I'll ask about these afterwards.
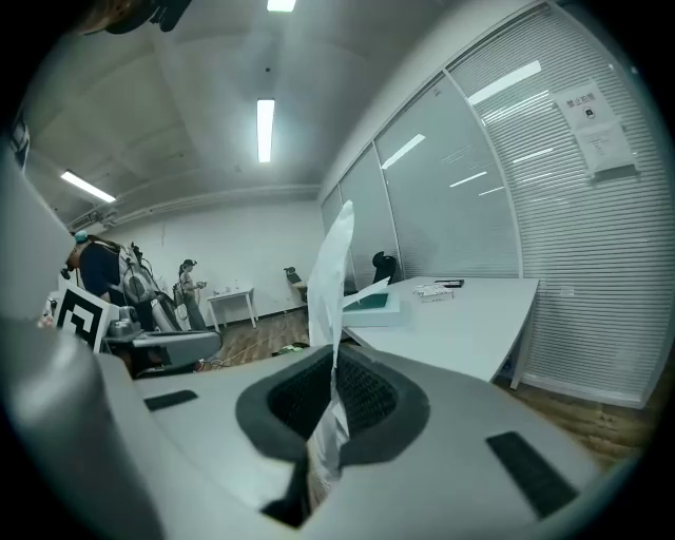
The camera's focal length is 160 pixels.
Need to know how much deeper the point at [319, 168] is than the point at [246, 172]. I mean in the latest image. about 0.46 metres
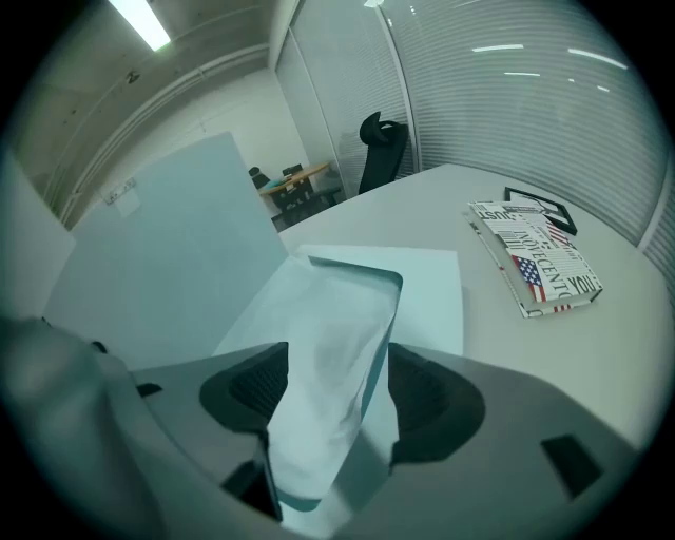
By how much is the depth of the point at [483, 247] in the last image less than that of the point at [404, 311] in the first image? 0.46 metres
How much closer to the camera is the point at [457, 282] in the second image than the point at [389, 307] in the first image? 0.47 metres
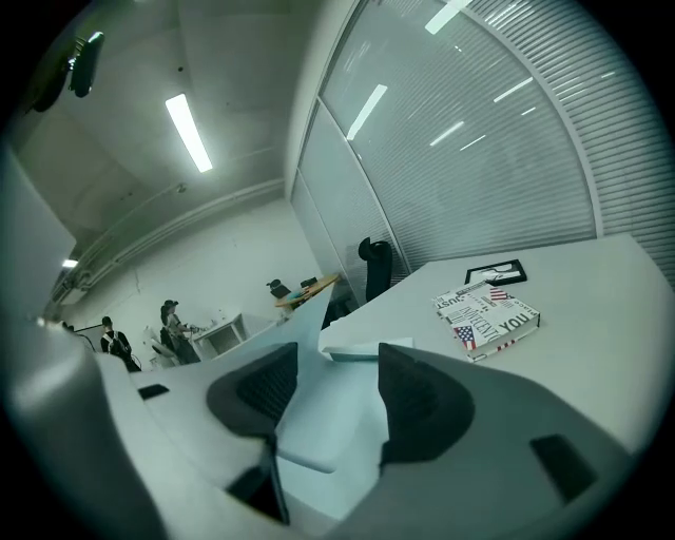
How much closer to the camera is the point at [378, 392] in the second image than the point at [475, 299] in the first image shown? 0.49 metres
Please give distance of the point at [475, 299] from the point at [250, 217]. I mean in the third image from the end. about 3.85 metres
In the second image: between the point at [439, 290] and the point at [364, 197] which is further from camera the point at [364, 197]
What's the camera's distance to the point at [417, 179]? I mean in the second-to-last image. about 0.51 metres
